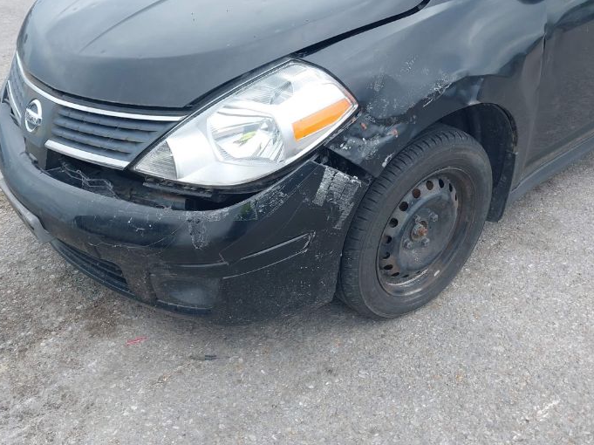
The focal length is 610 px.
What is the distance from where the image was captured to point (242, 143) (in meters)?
1.76

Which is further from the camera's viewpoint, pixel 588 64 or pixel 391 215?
pixel 588 64

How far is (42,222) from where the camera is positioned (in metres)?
2.03

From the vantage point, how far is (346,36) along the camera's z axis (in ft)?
6.15

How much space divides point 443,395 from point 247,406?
0.66m

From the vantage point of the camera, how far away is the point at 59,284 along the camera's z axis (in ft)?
8.46

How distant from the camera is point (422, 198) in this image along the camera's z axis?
2.16m

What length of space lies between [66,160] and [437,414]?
1.48m

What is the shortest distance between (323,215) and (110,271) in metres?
0.78

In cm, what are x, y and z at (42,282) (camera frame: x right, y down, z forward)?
(-110, 26, 260)

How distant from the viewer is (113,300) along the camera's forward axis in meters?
2.48

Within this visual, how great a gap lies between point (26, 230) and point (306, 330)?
1.51 metres

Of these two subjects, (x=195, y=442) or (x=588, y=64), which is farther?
(x=588, y=64)

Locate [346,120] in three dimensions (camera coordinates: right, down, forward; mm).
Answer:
(147, -301, 1803)

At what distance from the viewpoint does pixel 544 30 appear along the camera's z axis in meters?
2.19

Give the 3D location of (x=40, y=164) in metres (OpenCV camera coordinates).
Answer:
(-0.88, -0.20, 2.07)

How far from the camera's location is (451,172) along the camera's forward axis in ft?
7.20

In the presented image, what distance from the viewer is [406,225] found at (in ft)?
7.10

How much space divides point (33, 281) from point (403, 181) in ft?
5.44

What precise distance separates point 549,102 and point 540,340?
918mm

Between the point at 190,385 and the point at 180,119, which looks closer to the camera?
the point at 180,119
